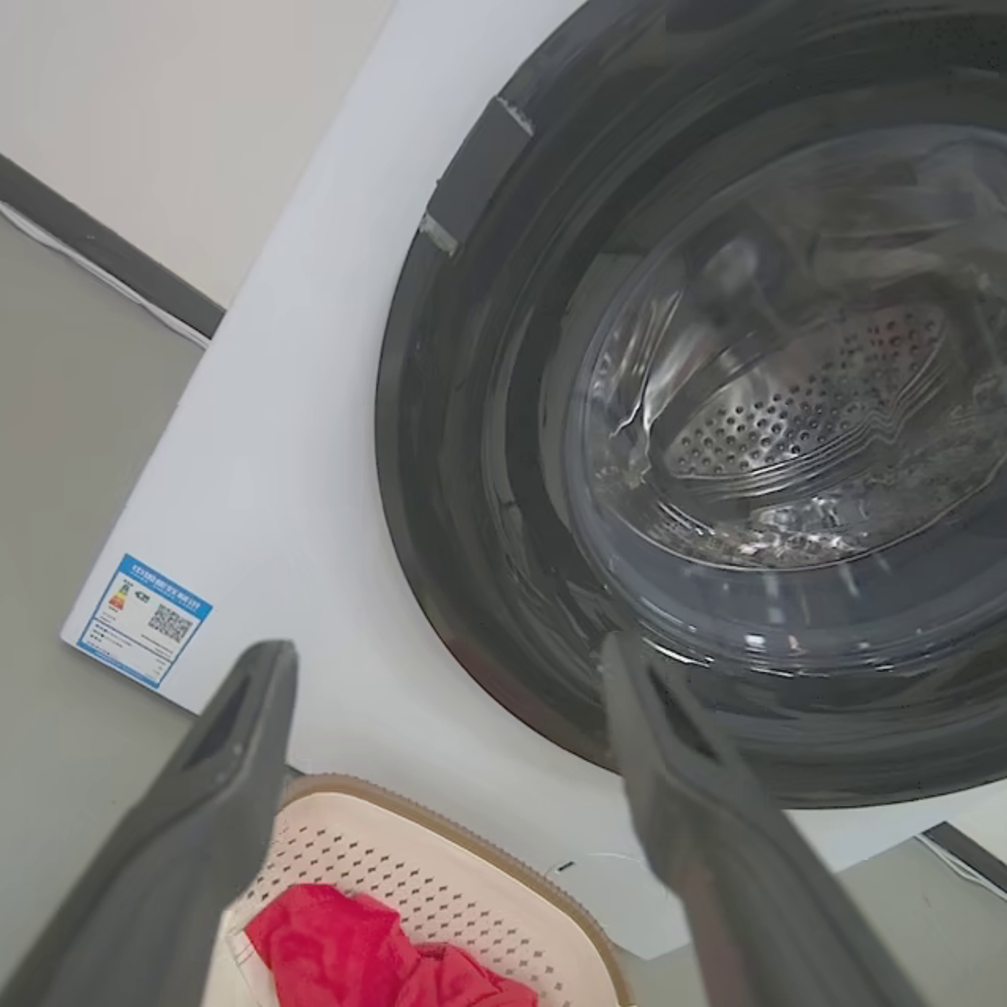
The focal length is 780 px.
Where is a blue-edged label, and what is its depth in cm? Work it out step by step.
Location: (150, 614)
Opposite edges: (99, 599), (183, 647)
Apparent size = √((183 - 99)² + (647 - 599)²) = 97 px
True size ≈ 6.4 cm
Depth = focal length × true size / apparent size = 780 × 6.4 / 97 = 51.5 cm
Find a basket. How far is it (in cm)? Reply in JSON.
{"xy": [361, 843], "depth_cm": 52.8}
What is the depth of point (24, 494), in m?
0.667
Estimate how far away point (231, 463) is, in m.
0.451
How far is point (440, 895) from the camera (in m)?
0.552
